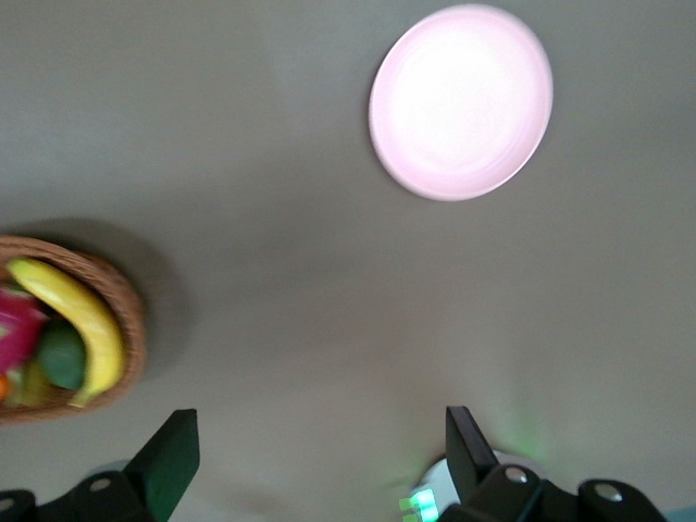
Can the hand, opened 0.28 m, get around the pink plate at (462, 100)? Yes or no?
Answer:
Yes.
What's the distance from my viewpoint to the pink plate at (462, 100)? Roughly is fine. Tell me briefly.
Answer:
0.47 m.
